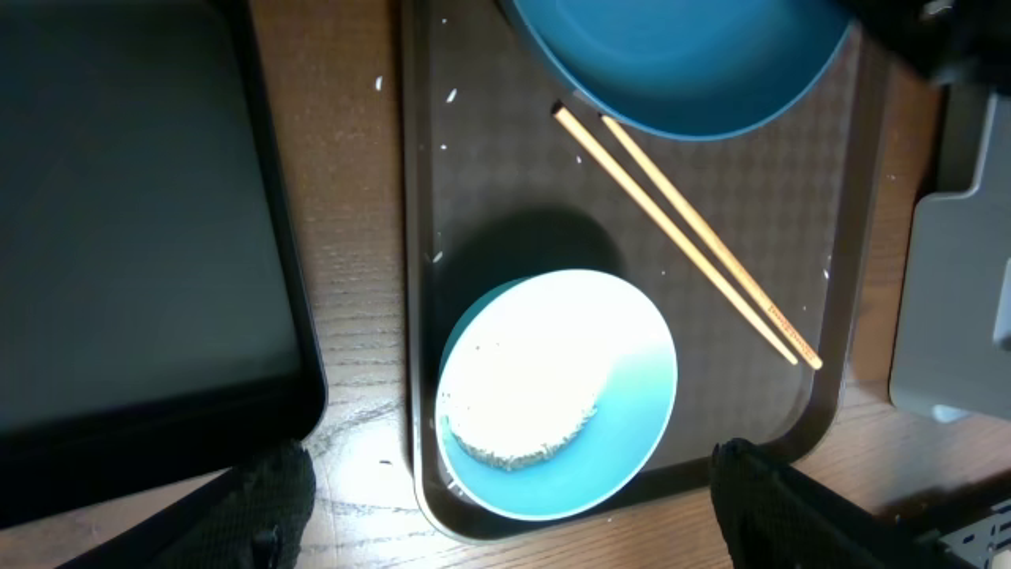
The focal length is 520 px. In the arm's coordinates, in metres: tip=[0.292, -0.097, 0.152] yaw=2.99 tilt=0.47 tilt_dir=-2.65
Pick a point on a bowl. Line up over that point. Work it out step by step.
Bowl: pixel (577, 308)
Where the gripper would land: (379, 296)
Offset right in the image ≈ 0.098 m
Offset up in the image ≈ -0.009 m
Image right, in the arm's axes = (cos(yaw), sin(yaw)) = (cos(2.99), sin(2.99)) = (-0.989, 0.151)
Image up, in the arm's axes = (-sin(yaw), cos(yaw)) = (-0.151, -0.989)
Move = offset right × image right + offset up × image up = 0.098 × (-0.989, 0.151) + (-0.009) × (-0.151, -0.989) = (-0.096, 0.024) m
New position = tip + move = (0.292, -0.097) + (-0.096, 0.024) = (0.196, -0.073) m
Length of the move = √((-0.096)² + 0.024²) = 0.099 m
Lined up to begin with (within 0.02 m)? 0.099 ≥ 0.02, so no
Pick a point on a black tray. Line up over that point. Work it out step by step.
Black tray: pixel (135, 113)
Where the gripper would land: (379, 296)
Offset right in the image ≈ -0.091 m
Offset up in the image ≈ 0.078 m
Image right, in the arm's axes = (cos(yaw), sin(yaw)) = (cos(2.99), sin(2.99)) = (-0.989, 0.151)
Image up, in the arm's axes = (-sin(yaw), cos(yaw)) = (-0.151, -0.989)
Move = offset right × image right + offset up × image up = -0.091 × (-0.989, 0.151) + 0.078 × (-0.151, -0.989) = (0.078, -0.091) m
New position = tip + move = (0.292, -0.097) + (0.078, -0.091) = (0.370, -0.188) m
Length of the move = √(0.078² + (-0.091)²) = 0.120 m
Lined up to begin with (within 0.02 m)? 0.120 ≥ 0.02, so no
